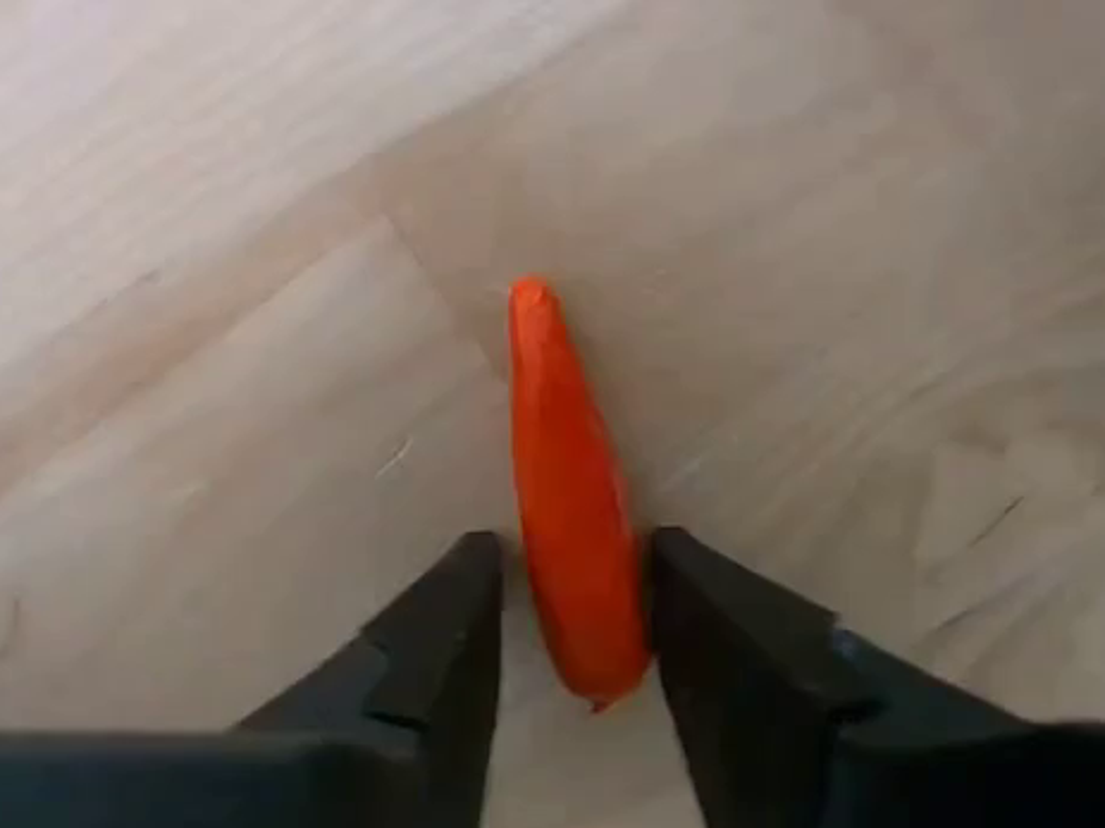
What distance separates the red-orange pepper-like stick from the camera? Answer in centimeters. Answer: 9 centimetres
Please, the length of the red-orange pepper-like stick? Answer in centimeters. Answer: 5 centimetres
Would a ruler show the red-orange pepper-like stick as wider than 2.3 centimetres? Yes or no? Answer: no
